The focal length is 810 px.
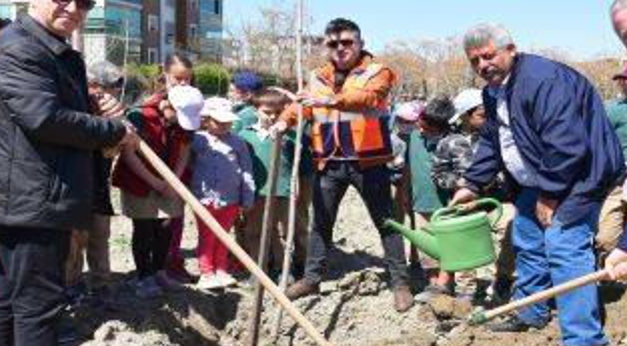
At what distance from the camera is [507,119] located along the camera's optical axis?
4.64 meters

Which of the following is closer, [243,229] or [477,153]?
[477,153]

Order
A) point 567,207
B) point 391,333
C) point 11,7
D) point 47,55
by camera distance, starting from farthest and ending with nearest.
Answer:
point 11,7, point 391,333, point 567,207, point 47,55

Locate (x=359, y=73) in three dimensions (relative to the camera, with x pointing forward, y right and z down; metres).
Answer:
(5.65, 0.32, -0.69)

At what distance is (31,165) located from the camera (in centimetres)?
331

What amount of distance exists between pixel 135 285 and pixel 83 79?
7.25ft

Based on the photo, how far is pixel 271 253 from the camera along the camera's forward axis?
647cm

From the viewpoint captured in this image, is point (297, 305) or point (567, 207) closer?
point (567, 207)

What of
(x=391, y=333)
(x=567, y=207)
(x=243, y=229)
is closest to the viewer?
(x=567, y=207)

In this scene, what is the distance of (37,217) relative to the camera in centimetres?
329

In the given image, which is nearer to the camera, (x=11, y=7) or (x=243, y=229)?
(x=243, y=229)

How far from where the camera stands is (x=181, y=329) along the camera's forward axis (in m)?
5.23

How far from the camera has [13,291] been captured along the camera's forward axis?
134 inches

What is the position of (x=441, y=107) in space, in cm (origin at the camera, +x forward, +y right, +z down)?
(627, 99, -51)

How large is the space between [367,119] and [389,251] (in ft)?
3.15

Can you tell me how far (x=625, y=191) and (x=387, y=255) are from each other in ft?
6.20

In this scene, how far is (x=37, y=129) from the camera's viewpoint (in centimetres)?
321

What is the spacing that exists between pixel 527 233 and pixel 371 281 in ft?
5.21

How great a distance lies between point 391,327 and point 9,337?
2688 mm

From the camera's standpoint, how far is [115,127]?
3433mm

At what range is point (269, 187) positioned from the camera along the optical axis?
496 centimetres

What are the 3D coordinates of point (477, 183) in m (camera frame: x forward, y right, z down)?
(5.10, 1.04, 0.06)

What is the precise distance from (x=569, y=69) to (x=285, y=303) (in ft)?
6.79
